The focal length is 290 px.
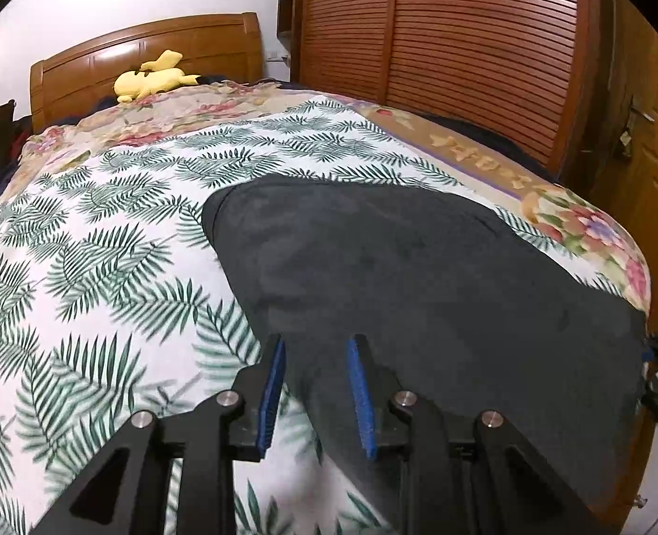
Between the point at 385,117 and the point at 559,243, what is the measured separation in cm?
51.0

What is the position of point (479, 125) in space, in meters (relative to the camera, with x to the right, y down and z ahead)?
(0.448, -0.418, 0.698)

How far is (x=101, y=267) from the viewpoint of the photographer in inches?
10.13

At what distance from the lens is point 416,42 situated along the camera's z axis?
72.0 cm

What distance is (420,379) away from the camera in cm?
12.1

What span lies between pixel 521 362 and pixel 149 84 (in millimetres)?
1635

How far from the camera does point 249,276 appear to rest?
182 millimetres

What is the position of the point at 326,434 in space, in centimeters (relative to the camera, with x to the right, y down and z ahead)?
(-0.1, 7.3, 11.2)

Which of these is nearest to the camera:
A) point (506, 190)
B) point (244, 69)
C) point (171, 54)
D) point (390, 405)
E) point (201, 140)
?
point (390, 405)

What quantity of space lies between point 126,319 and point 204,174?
1.014 ft

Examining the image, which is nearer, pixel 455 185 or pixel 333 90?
pixel 455 185

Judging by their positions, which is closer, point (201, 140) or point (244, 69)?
point (201, 140)

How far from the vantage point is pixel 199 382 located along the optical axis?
0.180m

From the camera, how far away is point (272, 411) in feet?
0.242

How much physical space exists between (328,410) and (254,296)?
80mm

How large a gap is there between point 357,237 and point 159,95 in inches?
55.80

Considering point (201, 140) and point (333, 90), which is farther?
point (333, 90)

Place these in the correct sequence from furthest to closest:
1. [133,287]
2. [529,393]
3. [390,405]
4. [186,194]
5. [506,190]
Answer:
[506,190], [186,194], [133,287], [529,393], [390,405]

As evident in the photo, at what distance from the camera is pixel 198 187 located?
1.328ft

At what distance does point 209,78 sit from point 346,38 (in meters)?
0.727

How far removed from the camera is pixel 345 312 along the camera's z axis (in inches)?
5.86

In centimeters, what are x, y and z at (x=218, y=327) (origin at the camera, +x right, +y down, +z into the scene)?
(-9.1, 4.9, 22.1)

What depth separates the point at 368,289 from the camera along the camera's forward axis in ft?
0.524
